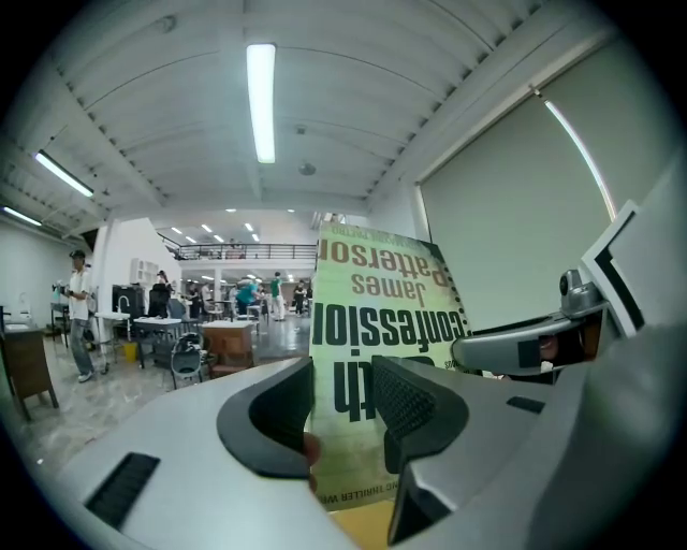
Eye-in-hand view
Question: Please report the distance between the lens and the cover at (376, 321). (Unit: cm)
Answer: The cover at (376, 321) sits about 11.5 centimeters away.

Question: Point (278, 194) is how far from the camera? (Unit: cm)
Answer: Close to 241.3 centimeters.

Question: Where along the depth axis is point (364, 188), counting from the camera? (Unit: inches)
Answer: Around 99.8 inches.

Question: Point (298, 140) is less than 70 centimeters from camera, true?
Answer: Nope.

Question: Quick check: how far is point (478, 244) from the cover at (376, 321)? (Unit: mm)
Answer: It comes to 1705 millimeters.

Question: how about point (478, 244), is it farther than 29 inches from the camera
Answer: Yep.

